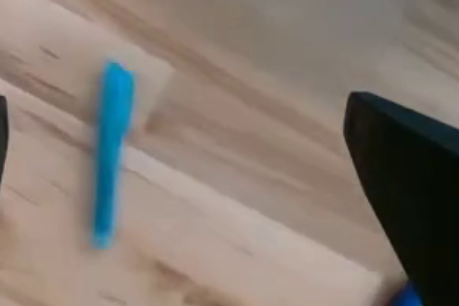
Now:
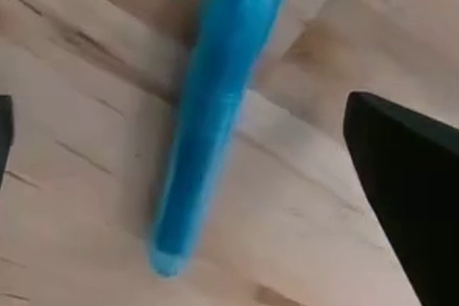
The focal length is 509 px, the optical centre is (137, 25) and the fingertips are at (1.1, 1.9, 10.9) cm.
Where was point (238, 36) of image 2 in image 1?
[112, 119]
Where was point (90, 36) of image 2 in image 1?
[59, 129]
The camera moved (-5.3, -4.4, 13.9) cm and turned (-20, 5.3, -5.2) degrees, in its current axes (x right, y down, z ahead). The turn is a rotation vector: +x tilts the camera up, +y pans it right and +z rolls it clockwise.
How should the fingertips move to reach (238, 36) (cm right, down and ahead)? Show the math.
Same point in image 1: (112, 119)
Lens distortion: small
Corrected for the turn = (112, 119) rotated by (20, -5.3, 5.2) degrees = (64, -65)
Shift in x = 64 - 238 = -174 px
Pixels from centre = 64 - 137 = -73 px
Depth = (focal length * move right - pixels from centre * move ahead) / shift = (509 * (-5.3) - (-73) * 13.9) / (-174) = (-2697.7 - (-1014.7)) / (-174) = -1683 / (-174) = 9.7 cm
Right of the camera = (x - centre x) * depth / focal length = (238 - 137) * 9.7 / 509 = 1.9 cm
Down from the camera = (y - centre y) * depth / focal length = (36 - 25) * 9.7 / 509 = 0.2 cm
Offset = (right, down, depth) - fingertips = (1.9, 0.2, 9.7) - (1.1, 1.9, 10.9) = (0.8, -1.7, -1.2) cm
If I closed now, would that point be between the fingertips? no
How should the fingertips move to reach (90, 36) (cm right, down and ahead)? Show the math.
Same point in image 1: (59, 129)
Lens distortion: small
Corrected for the turn = (59, 129) rotated by (20, -5.3, 5.2) degrees = (9, -60)
Shift in y = -60 - 36 = -96 px
Pixels from centre = -60 - 25 = -85 px
Depth = (focal length * move down - pixels from centre * move ahead) / shift = (509 * (-4.4) - (-85) * 13.9) / (-96) = (-2239.6 - (-1181.5)) / (-96) = -1058.1 / (-96) = 11.0 cm
Right of the camera = (x - centre x) * depth / focal length = (90 - 137) * 11.0 / 509 = -1.0 cm
Down from the camera = (y - centre y) * depth / focal length = (36 - 25) * 11.0 / 509 = 0.2 cm
Offset = (right, down, depth) - fingertips = (-1.0, 0.2, 11.0) - (1.1, 1.9, 10.9) = (-2.1, -1.7, 0.1) cm
If I closed now, would that point be between the fingertips? maybe
